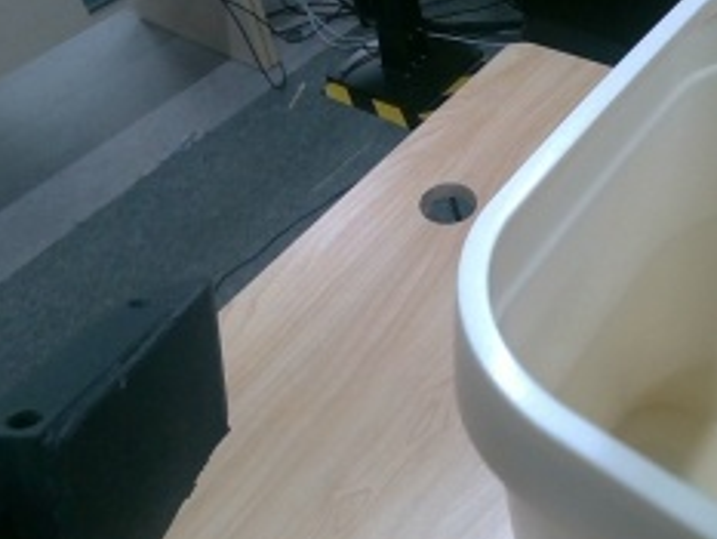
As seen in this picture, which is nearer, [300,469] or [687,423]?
[687,423]

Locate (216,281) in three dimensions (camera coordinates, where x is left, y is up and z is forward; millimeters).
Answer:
(264, -23, 1322)

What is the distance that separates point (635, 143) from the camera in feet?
0.60

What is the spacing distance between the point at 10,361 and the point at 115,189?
1.426 ft

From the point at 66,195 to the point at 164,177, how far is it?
21.4 centimetres

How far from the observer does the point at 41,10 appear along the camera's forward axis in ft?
4.32

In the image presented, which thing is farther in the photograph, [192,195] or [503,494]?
[192,195]

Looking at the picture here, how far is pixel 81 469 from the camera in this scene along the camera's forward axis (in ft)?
0.22

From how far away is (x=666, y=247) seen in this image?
242 mm

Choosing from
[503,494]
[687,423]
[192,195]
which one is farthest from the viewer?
[192,195]

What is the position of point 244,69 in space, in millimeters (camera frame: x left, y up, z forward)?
(283, 512, 1753)

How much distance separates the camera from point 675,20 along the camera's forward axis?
0.582 ft

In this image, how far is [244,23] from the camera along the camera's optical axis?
5.282ft

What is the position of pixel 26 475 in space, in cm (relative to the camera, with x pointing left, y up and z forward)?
(2.9, -1.8, 6.3)

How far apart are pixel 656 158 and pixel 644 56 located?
4.2cm

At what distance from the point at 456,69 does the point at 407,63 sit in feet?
0.39

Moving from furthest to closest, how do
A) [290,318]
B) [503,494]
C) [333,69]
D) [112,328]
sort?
[333,69], [290,318], [503,494], [112,328]

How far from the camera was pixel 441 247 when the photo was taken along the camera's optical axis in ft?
1.75

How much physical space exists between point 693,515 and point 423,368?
0.37 metres

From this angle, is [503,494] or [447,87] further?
[447,87]

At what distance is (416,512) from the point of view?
0.40 metres

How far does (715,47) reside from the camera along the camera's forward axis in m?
0.20

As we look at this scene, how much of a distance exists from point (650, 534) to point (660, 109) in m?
0.13
